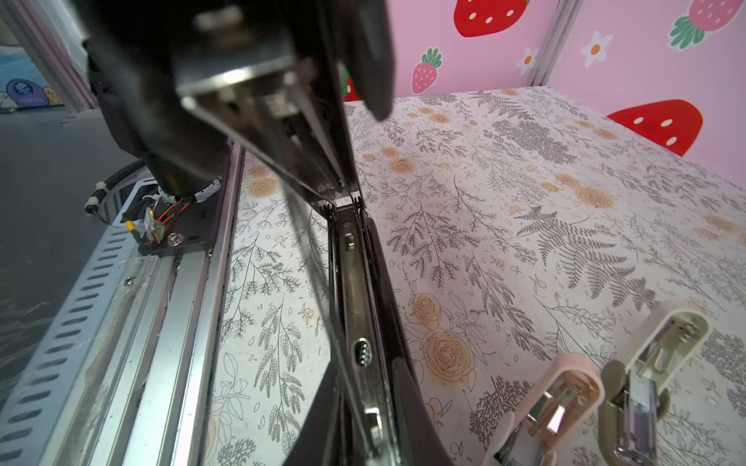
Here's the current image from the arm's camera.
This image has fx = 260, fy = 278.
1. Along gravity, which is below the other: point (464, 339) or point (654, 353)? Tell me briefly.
Point (464, 339) is lower.
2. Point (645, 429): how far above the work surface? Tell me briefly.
It's 20 millimetres up.
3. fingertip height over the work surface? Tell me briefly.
The tips are 118 millimetres up.
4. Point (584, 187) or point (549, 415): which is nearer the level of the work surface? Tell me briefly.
Point (584, 187) is lower.
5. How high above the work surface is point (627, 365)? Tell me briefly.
Its height is 28 millimetres.
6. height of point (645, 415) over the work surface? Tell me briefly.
Its height is 21 millimetres.
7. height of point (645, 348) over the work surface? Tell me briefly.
It's 42 millimetres up.
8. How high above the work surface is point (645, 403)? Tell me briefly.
Its height is 22 millimetres.
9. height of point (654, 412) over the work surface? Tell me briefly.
It's 22 millimetres up.
